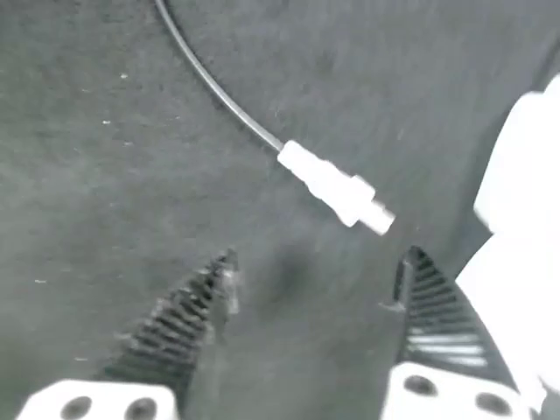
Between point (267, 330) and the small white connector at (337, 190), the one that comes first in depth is the small white connector at (337, 190).
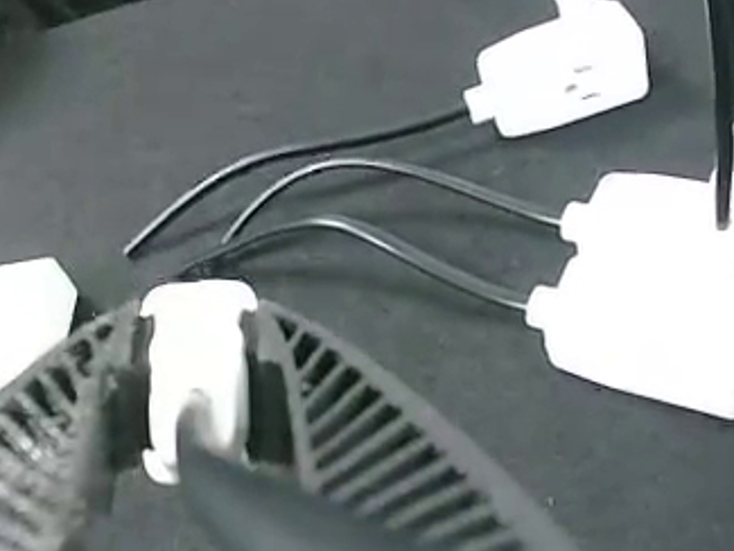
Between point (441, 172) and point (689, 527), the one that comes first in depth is point (689, 527).
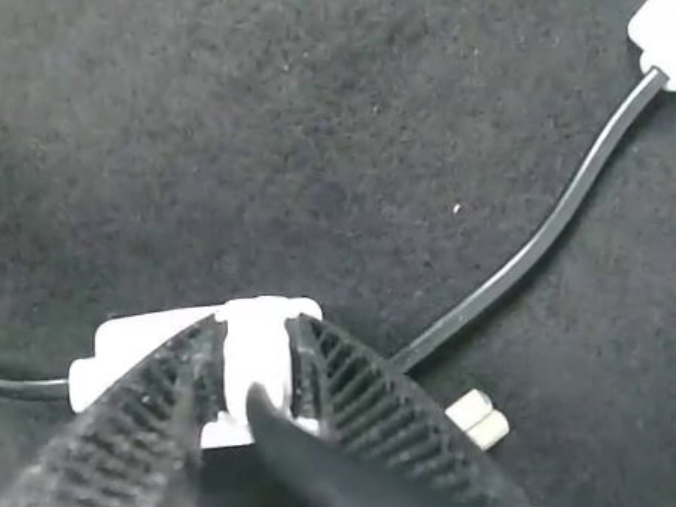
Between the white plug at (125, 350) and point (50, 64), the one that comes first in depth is the white plug at (125, 350).
